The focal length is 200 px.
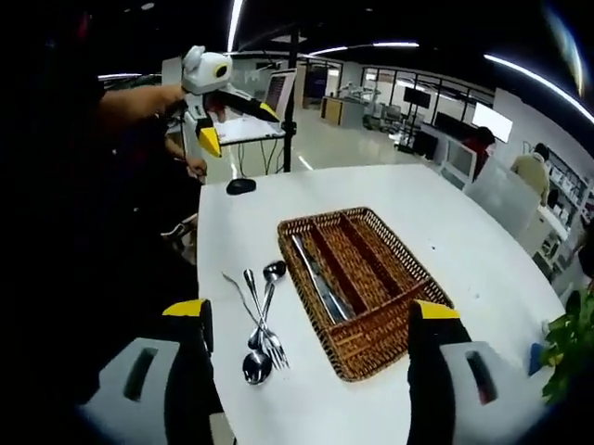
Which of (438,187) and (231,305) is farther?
(438,187)

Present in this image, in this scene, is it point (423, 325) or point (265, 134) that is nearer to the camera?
point (423, 325)

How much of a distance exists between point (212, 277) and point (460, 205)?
99.5 cm

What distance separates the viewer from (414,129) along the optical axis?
4.298 m

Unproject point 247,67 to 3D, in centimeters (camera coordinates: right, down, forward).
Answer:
(-207.8, -518.4, 507.0)

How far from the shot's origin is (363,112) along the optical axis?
480.3cm

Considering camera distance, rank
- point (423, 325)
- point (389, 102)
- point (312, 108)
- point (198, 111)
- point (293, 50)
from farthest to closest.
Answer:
point (312, 108), point (389, 102), point (293, 50), point (198, 111), point (423, 325)

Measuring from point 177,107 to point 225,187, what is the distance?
15.58 inches

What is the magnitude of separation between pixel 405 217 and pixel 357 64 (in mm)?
7279

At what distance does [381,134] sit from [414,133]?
41.19 inches

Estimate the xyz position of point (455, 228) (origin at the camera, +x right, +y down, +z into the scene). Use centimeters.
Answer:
(53.6, 4.2, 56.3)

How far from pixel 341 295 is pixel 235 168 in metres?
2.562

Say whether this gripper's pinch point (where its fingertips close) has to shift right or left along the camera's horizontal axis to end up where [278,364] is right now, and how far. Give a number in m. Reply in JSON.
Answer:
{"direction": "left", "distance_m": 0.056}

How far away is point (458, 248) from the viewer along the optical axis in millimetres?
480

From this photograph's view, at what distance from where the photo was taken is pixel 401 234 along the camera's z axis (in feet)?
1.688

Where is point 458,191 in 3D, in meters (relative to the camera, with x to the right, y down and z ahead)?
(0.834, -0.140, 0.836)

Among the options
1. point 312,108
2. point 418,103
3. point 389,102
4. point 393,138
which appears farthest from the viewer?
point 312,108

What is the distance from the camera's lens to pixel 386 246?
0.458m

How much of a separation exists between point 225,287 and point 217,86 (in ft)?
1.220

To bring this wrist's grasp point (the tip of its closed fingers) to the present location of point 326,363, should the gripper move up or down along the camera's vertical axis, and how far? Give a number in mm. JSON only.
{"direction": "down", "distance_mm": 178}

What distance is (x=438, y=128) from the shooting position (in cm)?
349.4

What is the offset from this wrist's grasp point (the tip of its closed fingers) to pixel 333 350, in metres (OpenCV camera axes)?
(0.026, 0.139, 0.105)

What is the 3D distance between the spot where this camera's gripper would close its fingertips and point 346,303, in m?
0.241

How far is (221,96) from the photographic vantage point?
281 millimetres

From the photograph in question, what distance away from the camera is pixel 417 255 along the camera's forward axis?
0.452m

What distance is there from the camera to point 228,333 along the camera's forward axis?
269 millimetres

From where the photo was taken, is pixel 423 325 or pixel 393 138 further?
pixel 393 138
